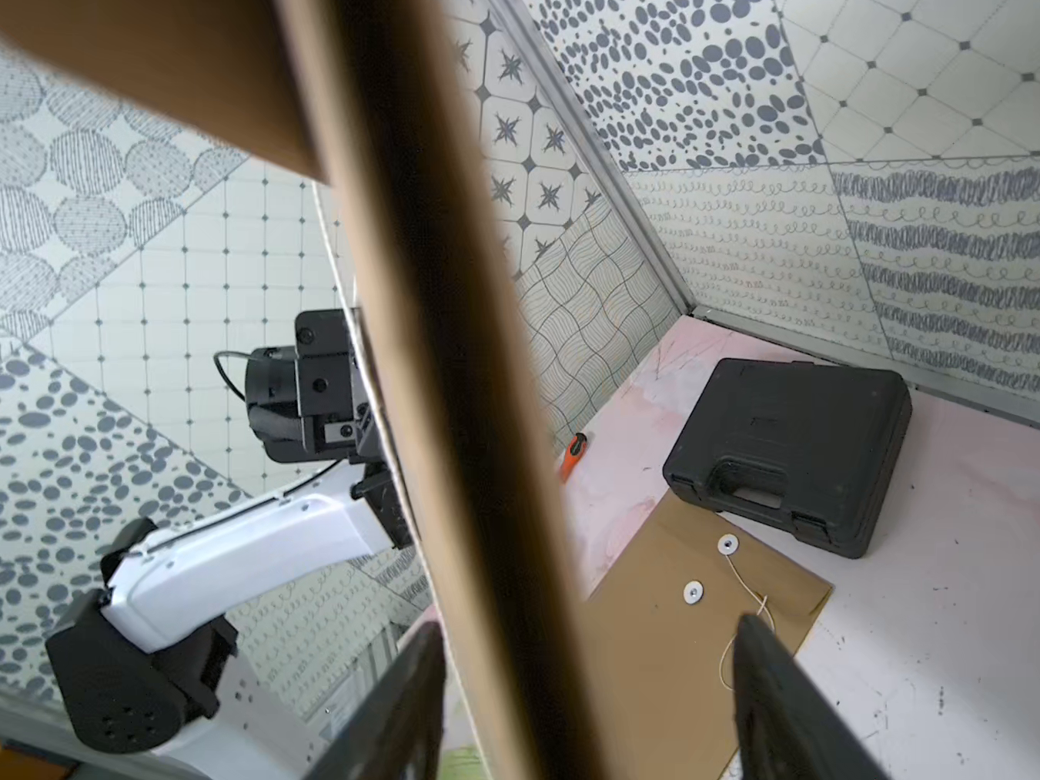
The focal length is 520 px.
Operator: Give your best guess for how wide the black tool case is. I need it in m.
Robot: 0.229 m
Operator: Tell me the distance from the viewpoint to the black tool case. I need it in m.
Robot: 0.565 m
